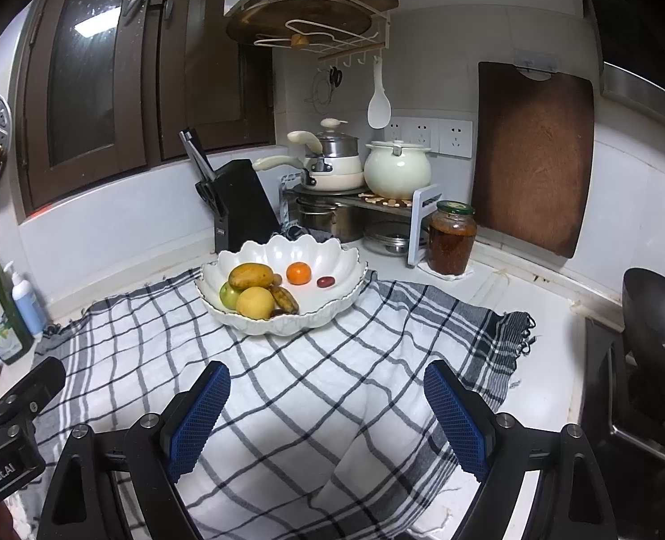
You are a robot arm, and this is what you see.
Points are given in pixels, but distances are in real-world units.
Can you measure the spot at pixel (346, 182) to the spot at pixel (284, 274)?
28.2 centimetres.
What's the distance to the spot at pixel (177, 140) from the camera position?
58.4 centimetres.
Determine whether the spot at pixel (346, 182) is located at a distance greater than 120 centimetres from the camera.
No.
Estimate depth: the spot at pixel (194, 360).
34.2 centimetres.
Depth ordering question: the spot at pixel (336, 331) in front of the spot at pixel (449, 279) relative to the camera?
Yes.
